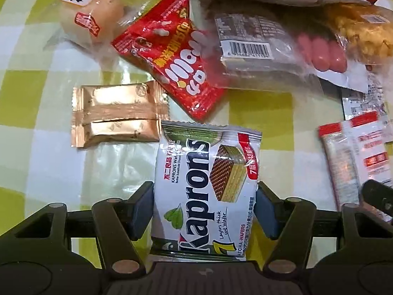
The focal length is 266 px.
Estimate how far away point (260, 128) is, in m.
0.210
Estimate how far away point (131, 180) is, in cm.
19.3
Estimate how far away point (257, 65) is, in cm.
18.4
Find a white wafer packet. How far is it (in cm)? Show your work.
Position in the image: (206, 188)
Edges: (198, 253), (211, 126)
Span in pixels = √((211 - 198)² + (253 - 126)²) = 128 px
Actual span ≈ 7.3 cm
Distance from the camera = focal length × actual span / span in pixels = 266 × 7.3 / 128 = 15.2 cm
